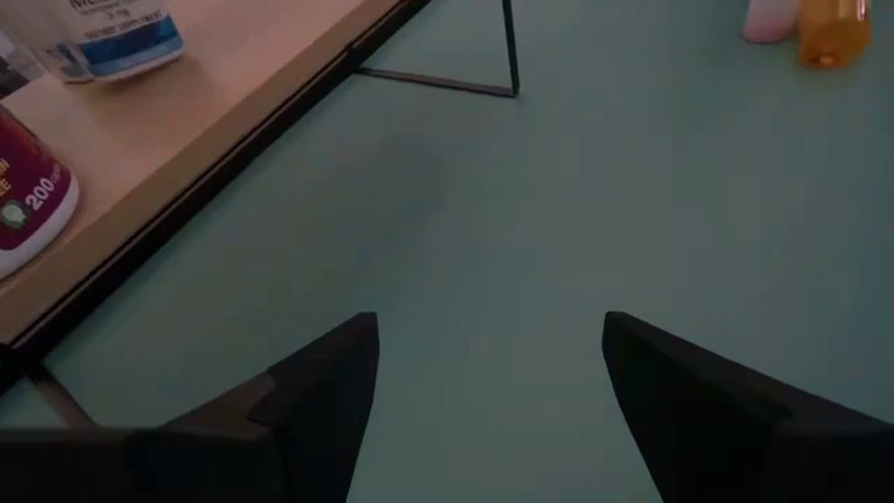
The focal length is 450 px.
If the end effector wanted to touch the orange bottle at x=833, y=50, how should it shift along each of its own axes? 26.5 centimetres to the right, 8.4 centimetres up and 25.9 centimetres forward
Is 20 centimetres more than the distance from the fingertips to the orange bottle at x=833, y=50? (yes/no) no
